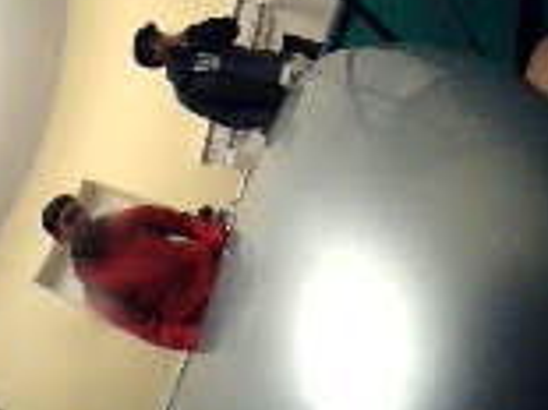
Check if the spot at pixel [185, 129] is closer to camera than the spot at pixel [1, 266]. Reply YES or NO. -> NO
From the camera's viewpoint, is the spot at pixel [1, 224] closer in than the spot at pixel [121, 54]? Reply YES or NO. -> YES
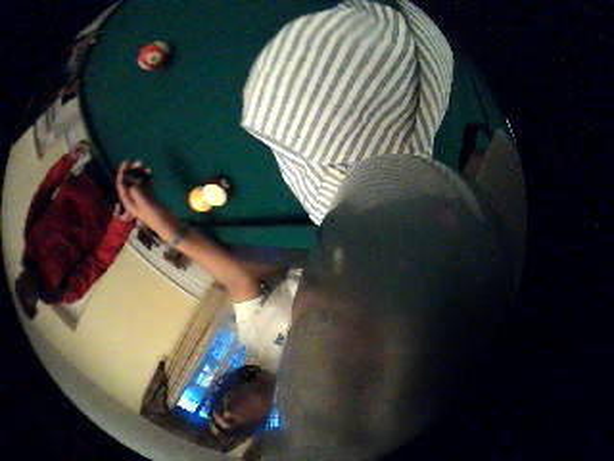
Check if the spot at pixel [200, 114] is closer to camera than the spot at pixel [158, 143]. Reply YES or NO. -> YES
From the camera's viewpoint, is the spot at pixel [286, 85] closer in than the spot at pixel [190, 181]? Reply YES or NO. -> YES
